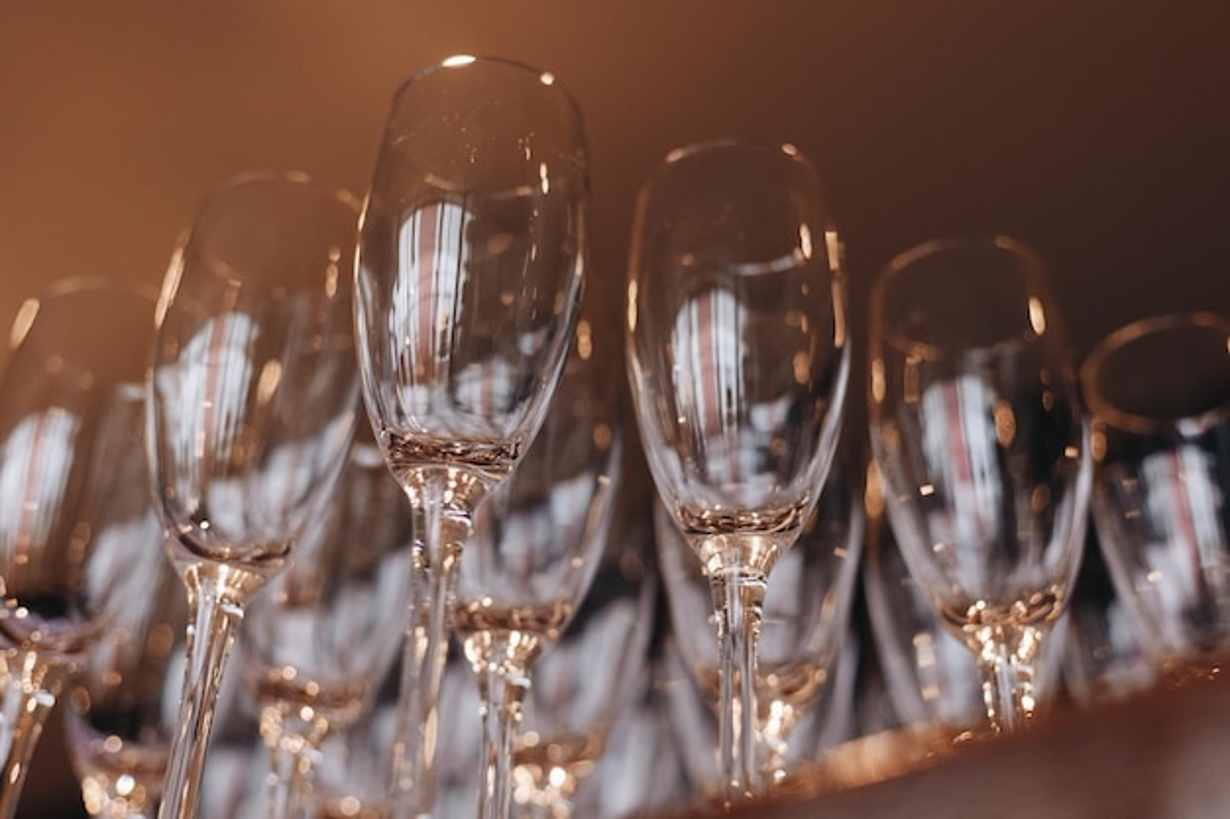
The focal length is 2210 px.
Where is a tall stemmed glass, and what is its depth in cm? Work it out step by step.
Position in the image: (739, 378)
Opposite edges: (733, 142), (745, 796)
Size in the image = √((745 - 733)² + (796 - 142)²) = 654 px
Physical size ≈ 18.7 cm
Depth = focal length × physical size / size in the image = 2210 × 18.7 / 654 = 63.2 cm
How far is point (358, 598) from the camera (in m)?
0.779
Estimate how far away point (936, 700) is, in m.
0.804
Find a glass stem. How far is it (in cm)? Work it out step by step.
Position in the image: (737, 676)
Opposite edges: (735, 554), (739, 800)
Size in the image = √((739 - 735)² + (800 - 554)²) = 246 px
Physical size ≈ 6.5 cm
Depth = focal length × physical size / size in the image = 2210 × 6.5 / 246 = 58.4 cm
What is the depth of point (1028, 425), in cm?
70.9
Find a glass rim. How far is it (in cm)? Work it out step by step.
Position in the image: (492, 61)
Opposite edges: (415, 71), (570, 89)
Size in the image = √((570 - 415)² + (89 - 71)²) = 156 px
Physical size ≈ 4.5 cm
Depth = focal length × physical size / size in the image = 2210 × 4.5 / 156 = 63.8 cm
